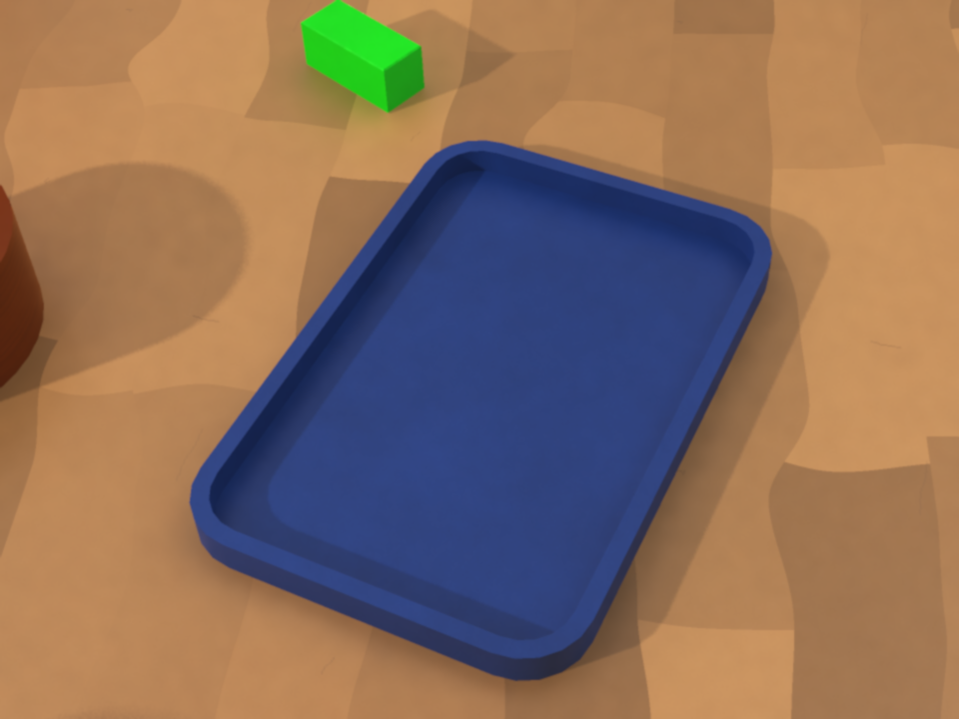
Question: Checking: how far is the block near 363,55 from my camera right now?
a. 686 millimetres
b. 316 millimetres
c. 1490 millimetres
Answer: a

Question: The tray near 487,406: more than 1200 millimetres from the lens or not?
a. No
b. Yes
Answer: a

Question: Of the two, point 606,301 and point 840,637, which one is farther back?
a. point 840,637
b. point 606,301
Answer: b

Question: how far away is the tray near 487,406 from point 431,436
a. 14 millimetres
b. 25 millimetres
c. 8 millimetres
d. 44 millimetres
Answer: b

Question: what's the gap in depth from point 606,538 to point 117,314
a. 21 millimetres
b. 83 millimetres
c. 42 millimetres
Answer: b

